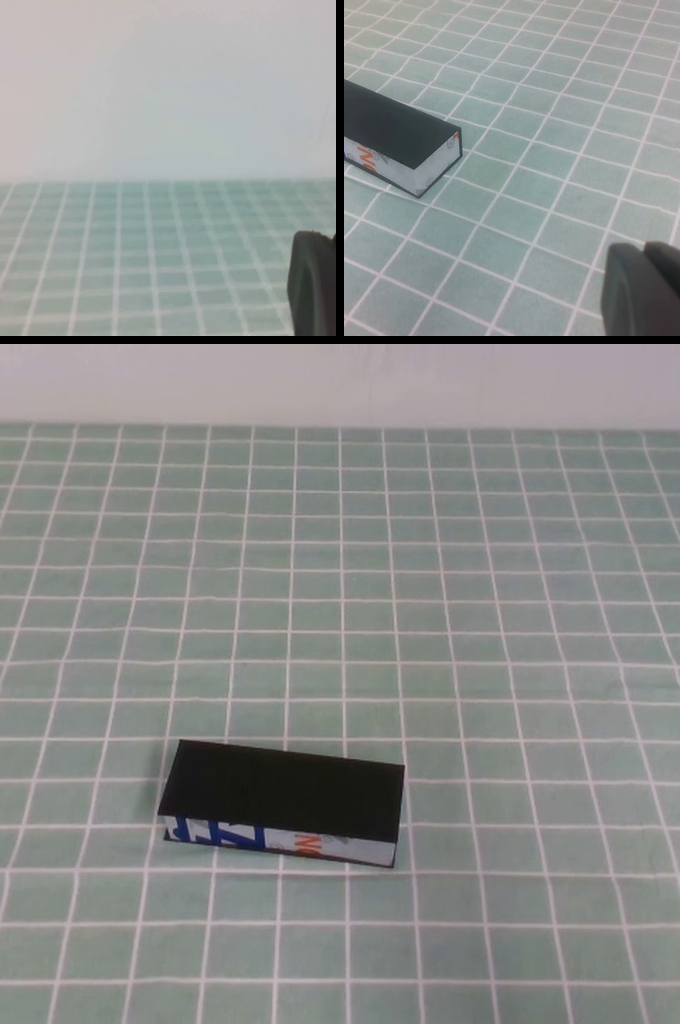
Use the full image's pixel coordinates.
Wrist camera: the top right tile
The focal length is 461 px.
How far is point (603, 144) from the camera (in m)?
0.45
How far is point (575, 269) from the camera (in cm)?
35.2
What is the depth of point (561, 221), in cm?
38.5
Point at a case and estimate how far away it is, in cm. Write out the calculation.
Location: (373, 135)
Endpoints: (354, 165), (388, 98)
Apparent size = sqrt((388 - 354)^2 + (165 - 98)^2) = 75 px
Actual size ≈ 7.5 cm
Distance = focal length * actual size / apparent size = 461 * 7.5 / 75 = 46.1 cm
